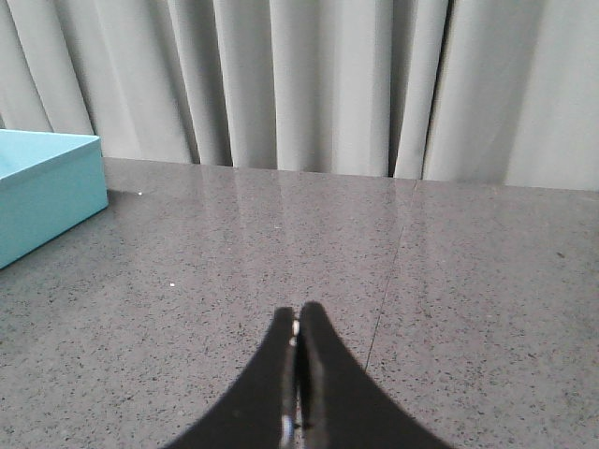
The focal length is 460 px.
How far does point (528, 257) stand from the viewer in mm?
496

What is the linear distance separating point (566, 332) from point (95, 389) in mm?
385

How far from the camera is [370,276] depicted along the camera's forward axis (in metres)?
0.48

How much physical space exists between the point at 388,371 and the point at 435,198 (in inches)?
13.24

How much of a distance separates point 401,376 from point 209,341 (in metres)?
0.16

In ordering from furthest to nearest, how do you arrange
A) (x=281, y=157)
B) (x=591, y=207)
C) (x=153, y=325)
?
1. (x=281, y=157)
2. (x=591, y=207)
3. (x=153, y=325)

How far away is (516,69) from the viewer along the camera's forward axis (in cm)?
62.2

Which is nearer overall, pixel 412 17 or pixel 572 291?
pixel 572 291

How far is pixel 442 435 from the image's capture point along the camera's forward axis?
1.012ft

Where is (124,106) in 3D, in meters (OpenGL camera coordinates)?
(-0.304, 0.191, -0.821)

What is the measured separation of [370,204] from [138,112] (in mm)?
447

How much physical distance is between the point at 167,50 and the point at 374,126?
36.7cm

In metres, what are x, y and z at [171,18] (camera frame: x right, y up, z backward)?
(-0.192, 0.300, -0.714)

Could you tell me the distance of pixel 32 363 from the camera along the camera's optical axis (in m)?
0.39

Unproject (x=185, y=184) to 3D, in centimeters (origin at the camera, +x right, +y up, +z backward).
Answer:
(-17.8, 4.7, -74.2)

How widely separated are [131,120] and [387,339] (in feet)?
2.08

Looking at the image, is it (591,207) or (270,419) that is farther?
(591,207)

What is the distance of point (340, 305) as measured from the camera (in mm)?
439

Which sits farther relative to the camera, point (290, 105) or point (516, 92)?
point (290, 105)

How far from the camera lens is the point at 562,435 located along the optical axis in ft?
0.99

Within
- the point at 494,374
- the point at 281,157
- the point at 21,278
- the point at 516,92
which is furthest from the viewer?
the point at 281,157

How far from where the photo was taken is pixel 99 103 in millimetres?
853

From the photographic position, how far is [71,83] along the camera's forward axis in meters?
0.83
